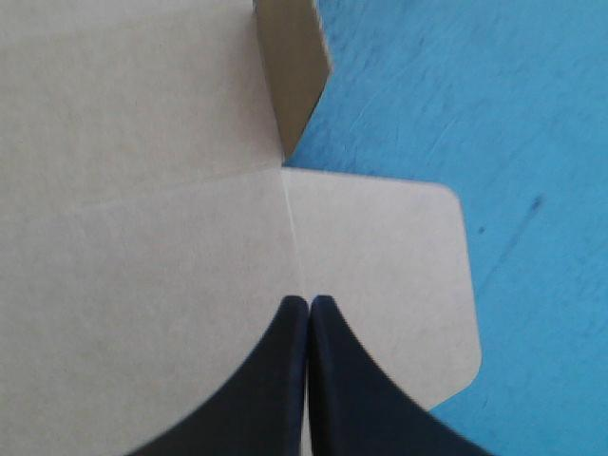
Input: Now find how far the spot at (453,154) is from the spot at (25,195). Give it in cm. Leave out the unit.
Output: 25.0
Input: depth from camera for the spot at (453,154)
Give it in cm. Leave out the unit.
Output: 28.4
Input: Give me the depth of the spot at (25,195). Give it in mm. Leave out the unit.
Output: 268
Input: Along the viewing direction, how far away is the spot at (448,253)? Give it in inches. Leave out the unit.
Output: 11.3
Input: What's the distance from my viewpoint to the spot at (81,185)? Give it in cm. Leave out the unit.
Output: 27.0
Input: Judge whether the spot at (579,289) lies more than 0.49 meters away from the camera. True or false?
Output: false
